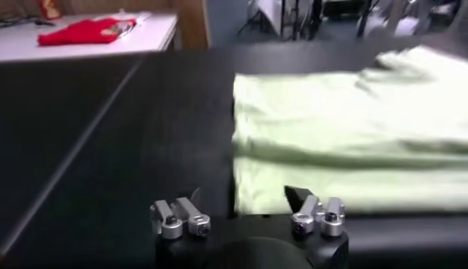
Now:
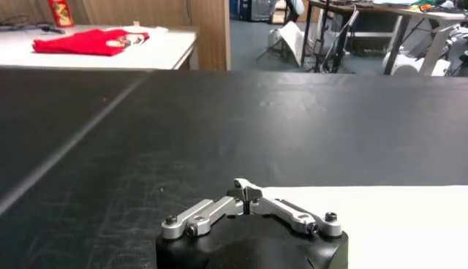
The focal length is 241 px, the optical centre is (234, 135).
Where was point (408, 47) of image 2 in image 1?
[382, 6]
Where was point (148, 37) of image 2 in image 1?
[135, 23]
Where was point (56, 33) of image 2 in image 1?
[49, 26]
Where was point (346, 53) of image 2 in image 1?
[324, 19]
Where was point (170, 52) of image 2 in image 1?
[156, 35]
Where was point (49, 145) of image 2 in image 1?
[89, 111]
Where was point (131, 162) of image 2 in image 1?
[149, 114]
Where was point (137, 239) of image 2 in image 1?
[164, 149]
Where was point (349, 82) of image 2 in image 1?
[303, 48]
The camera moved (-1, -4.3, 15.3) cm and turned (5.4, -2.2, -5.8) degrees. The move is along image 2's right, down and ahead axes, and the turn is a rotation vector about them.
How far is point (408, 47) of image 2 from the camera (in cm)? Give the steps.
Same point in image 1: (382, 6)
Lens distortion: small
Corrected for the turn = (382, 6) rotated by (-5.4, 2.2, 5.8) degrees = (400, 47)
Disparity in x = 400 - 408 = -8 px, too small to triangulate
Depth ≈ 297.0 cm
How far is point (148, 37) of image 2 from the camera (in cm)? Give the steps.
Same point in image 1: (135, 23)
Lens distortion: small
Corrected for the turn = (135, 23) rotated by (-5.4, 2.2, 5.8) degrees = (159, 42)
Disparity in x = 159 - 148 = 11 px
Pixels from centre = 159 - 234 = -75 px
Depth = (focal length · move right - pixels from centre · move ahead) / disparity = (241 · (-1) - (-75) · 15.3) / 11 = (-241 - (-1147.5)) / 11 = 906.5 / 11 = 82.4 cm
